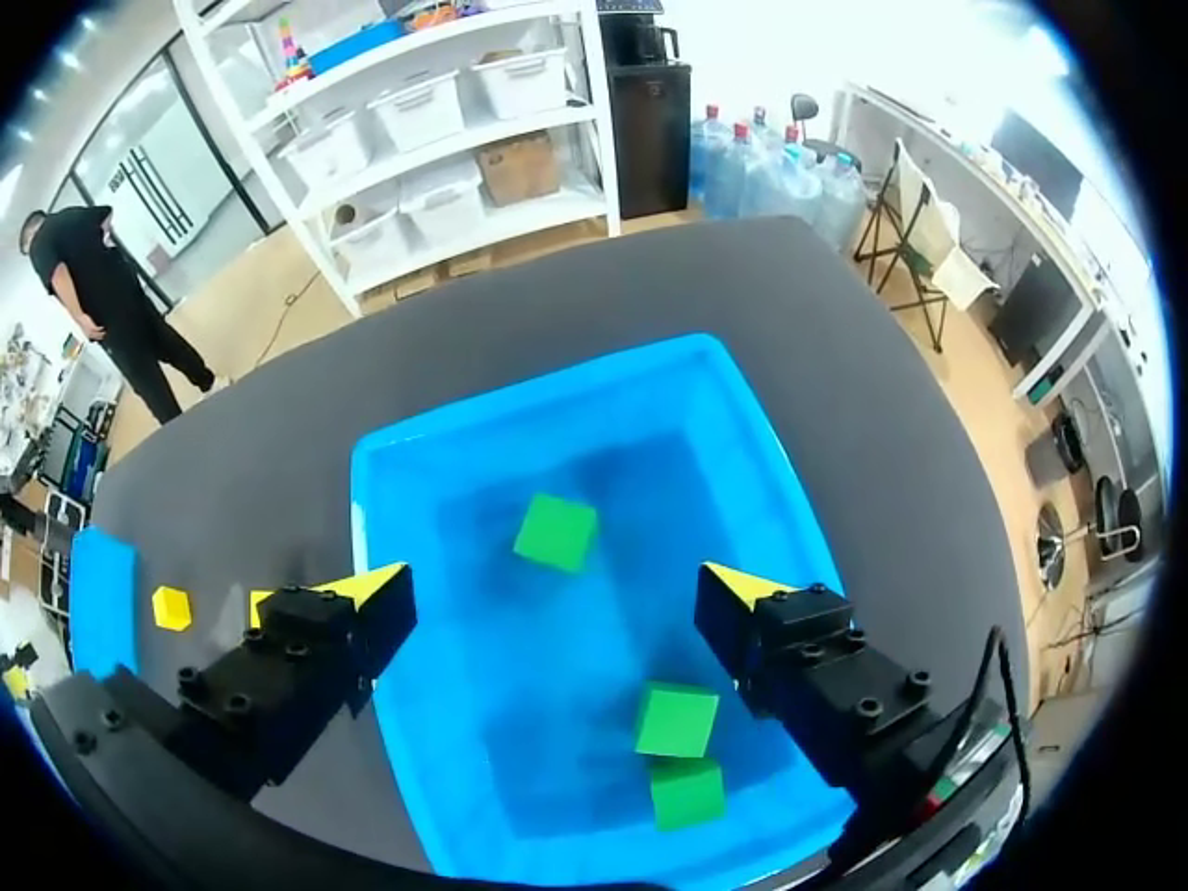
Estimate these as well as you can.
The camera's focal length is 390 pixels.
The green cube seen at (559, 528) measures 3 cm across.
